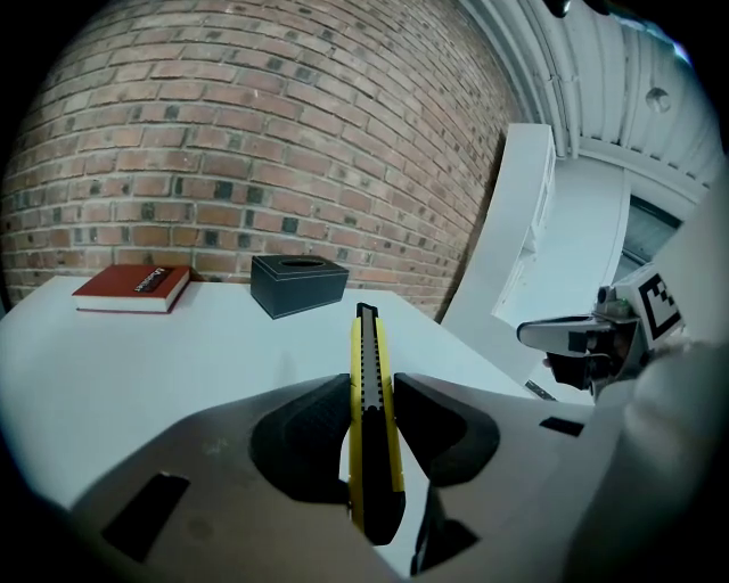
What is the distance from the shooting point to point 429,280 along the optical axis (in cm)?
88.2

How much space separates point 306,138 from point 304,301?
1.329 ft

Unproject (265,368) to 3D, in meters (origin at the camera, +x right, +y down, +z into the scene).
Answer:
(-0.144, 0.109, 0.213)

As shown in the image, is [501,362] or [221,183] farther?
[501,362]

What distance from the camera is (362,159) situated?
43.0 cm

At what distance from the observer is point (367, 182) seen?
47.2 centimetres

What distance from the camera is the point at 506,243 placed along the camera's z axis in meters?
0.741

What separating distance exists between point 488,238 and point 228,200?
112.2 cm

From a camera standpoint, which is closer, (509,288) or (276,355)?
(276,355)

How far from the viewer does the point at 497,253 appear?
0.783 metres

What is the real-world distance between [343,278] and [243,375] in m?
0.307

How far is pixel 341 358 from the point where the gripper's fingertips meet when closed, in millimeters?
189

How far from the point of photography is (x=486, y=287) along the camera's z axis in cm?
83.1

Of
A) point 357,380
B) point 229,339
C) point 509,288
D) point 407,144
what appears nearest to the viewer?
point 357,380

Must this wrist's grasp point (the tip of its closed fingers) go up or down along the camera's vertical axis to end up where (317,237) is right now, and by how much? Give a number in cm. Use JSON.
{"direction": "up", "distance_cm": 21.2}

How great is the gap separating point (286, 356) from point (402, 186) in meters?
0.611

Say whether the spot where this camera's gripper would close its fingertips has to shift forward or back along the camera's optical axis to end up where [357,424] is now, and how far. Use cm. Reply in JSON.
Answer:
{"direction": "back", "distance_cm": 2.4}

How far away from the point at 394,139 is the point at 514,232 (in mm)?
743

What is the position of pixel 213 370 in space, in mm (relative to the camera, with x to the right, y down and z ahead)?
(-206, 105, 173)

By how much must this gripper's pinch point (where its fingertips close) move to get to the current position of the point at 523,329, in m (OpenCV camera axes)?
(0.164, -0.012, 0.039)

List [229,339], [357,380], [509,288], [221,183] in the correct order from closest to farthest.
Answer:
[357,380] < [229,339] < [221,183] < [509,288]

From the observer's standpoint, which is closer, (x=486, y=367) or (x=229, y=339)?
(x=229, y=339)

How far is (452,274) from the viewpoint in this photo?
100.1cm

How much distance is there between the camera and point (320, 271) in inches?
14.58

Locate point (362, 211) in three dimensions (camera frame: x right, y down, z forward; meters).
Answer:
(-0.015, -0.255, 0.510)

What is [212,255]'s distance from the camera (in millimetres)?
338

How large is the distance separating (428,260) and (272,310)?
715mm
